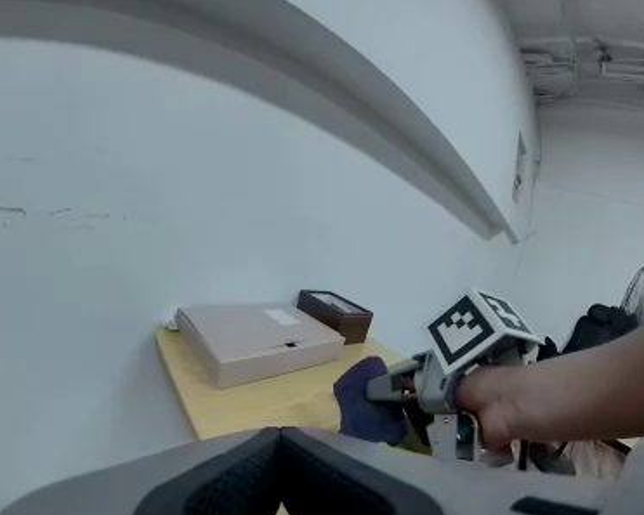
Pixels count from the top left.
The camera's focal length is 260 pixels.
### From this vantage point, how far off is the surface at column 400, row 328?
1304 millimetres, roughly.

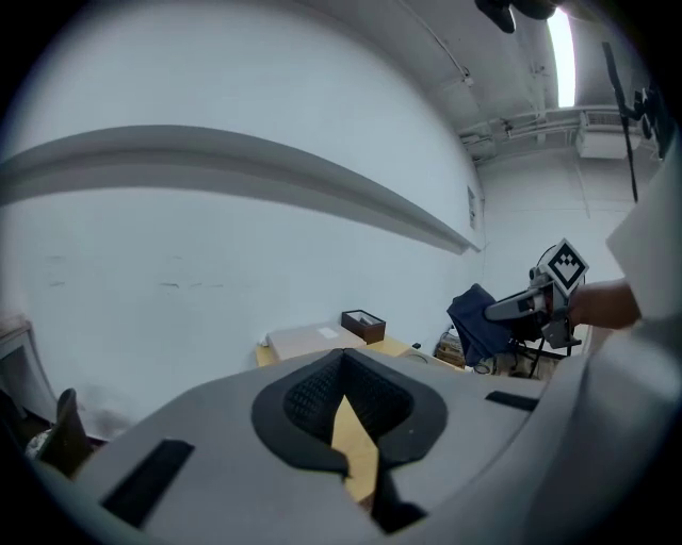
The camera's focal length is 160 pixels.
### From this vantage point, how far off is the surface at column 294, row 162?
522 millimetres, roughly.

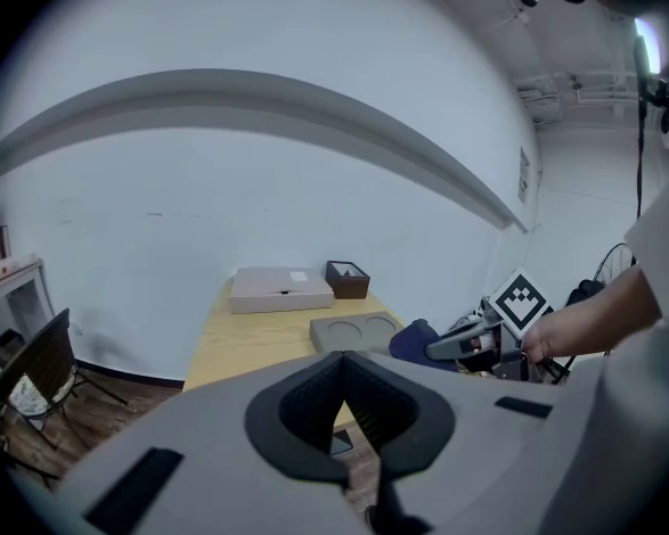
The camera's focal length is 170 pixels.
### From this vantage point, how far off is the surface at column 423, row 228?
926 millimetres, roughly.

